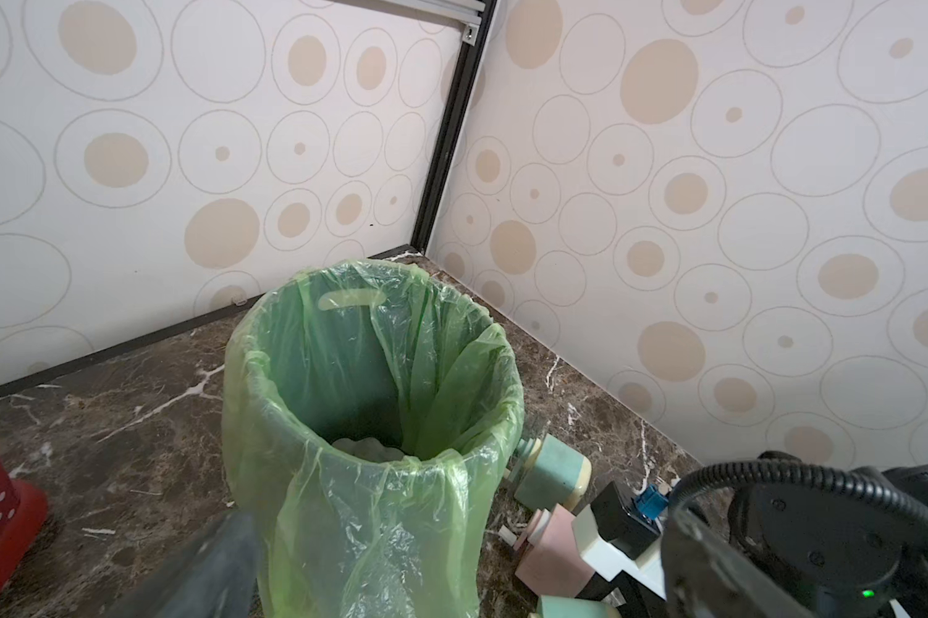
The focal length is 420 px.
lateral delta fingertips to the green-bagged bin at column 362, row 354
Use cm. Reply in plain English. For the green-bagged bin: 8.9 cm left.
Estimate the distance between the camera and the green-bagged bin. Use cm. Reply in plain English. About 40.2 cm from the camera.
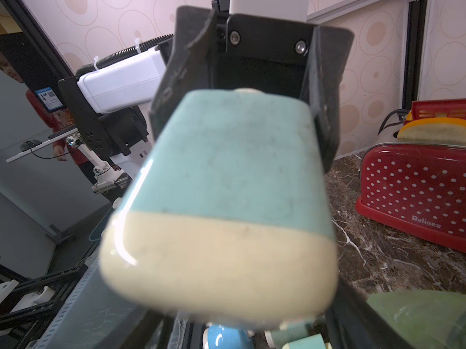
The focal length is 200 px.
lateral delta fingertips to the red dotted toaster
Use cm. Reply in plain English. For the red dotted toaster: 33.1 cm right.
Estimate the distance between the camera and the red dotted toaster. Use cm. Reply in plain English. About 32.5 cm from the camera.
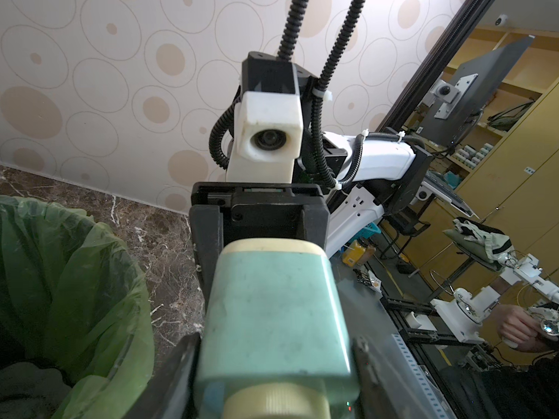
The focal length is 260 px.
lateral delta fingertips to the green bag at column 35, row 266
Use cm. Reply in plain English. For the green bag at column 35, row 266: 21.8 cm left.
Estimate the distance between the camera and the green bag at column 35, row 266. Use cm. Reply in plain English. About 23.2 cm from the camera.
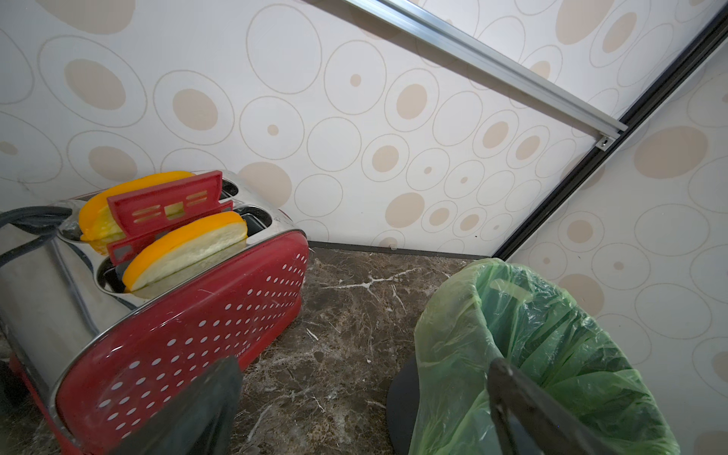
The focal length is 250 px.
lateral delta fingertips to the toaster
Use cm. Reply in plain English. For the toaster: 17.0 cm left.
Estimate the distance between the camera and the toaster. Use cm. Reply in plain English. About 17.1 cm from the camera.
